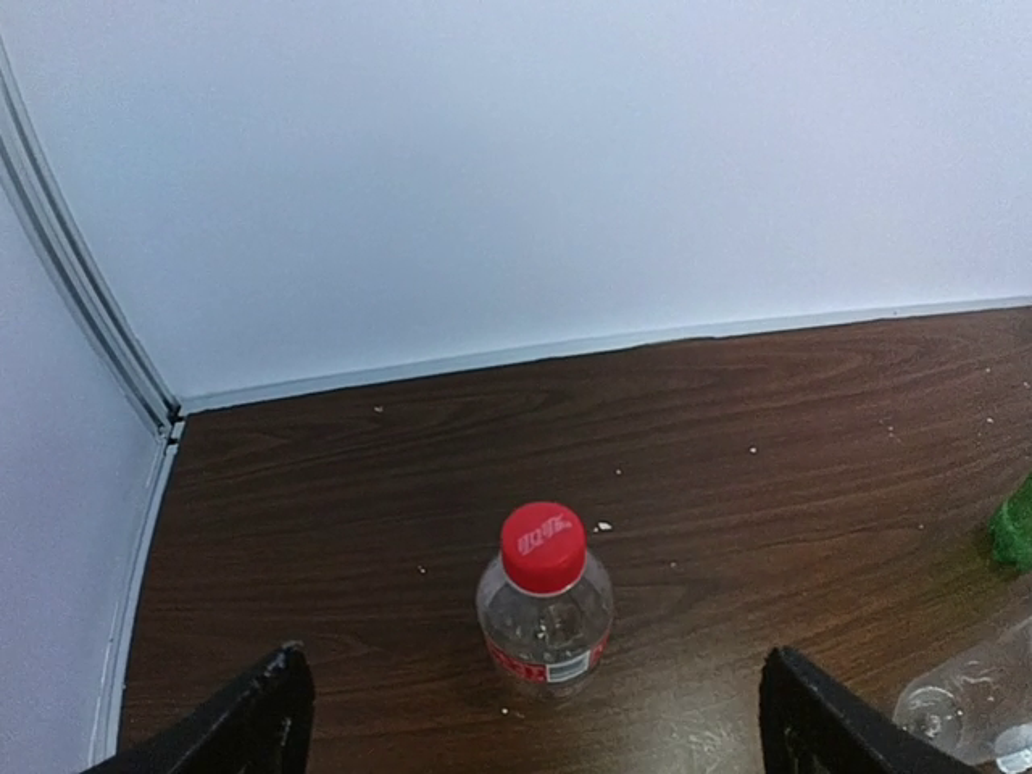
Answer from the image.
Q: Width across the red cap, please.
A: about 0.029 m
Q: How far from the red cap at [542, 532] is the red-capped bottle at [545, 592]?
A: about 0.023 m
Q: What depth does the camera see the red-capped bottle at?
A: about 0.187 m
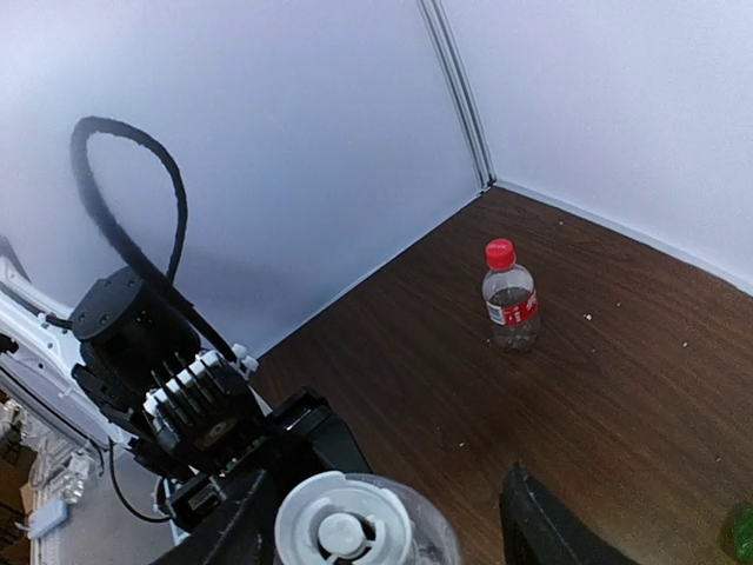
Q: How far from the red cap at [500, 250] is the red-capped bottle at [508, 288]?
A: about 0.048 m
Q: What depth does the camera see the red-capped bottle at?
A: about 0.425 m
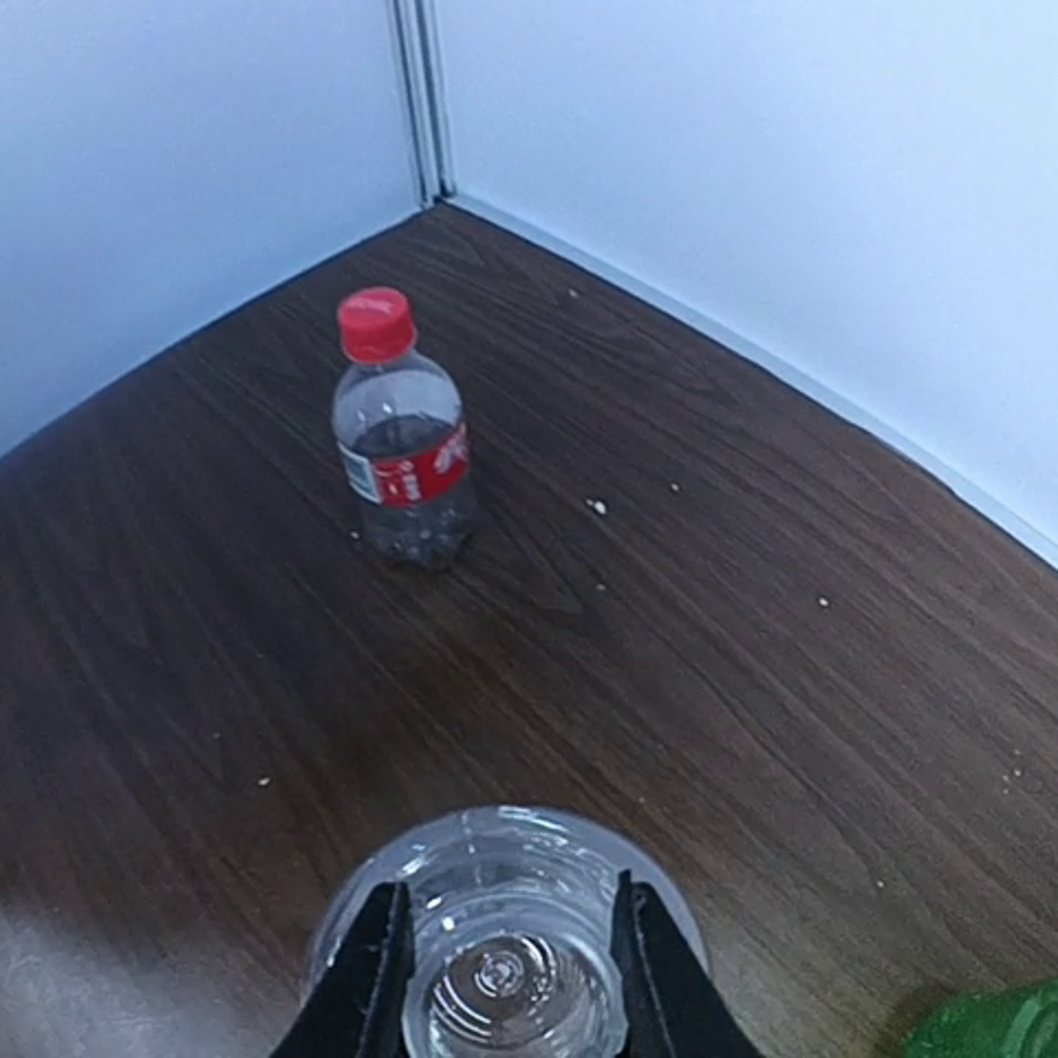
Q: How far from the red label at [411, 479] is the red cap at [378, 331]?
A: about 0.075 m
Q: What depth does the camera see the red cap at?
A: about 0.295 m
